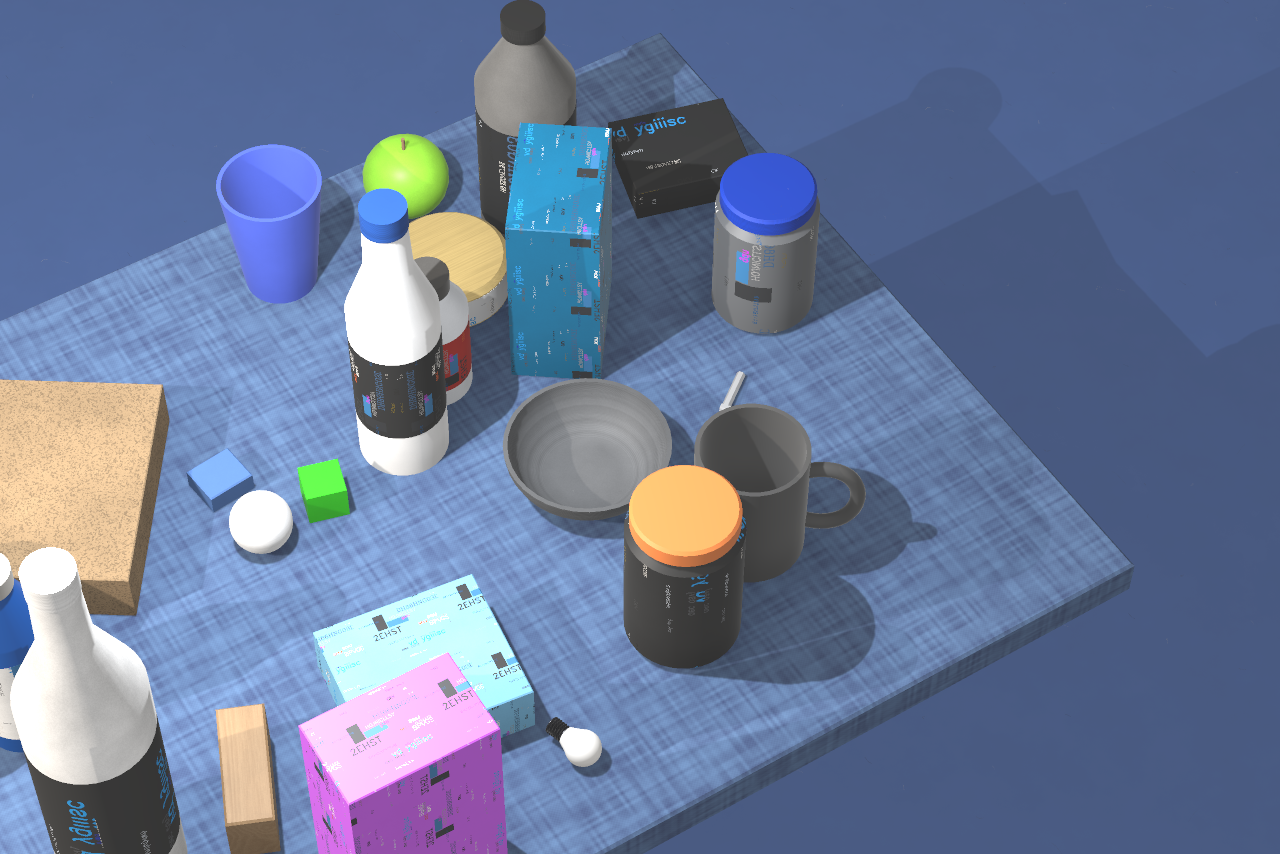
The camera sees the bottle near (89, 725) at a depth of 1.59 meters.
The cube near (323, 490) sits 1.90 meters from the camera.
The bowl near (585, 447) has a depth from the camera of 1.95 meters.
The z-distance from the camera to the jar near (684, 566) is 1.76 meters.
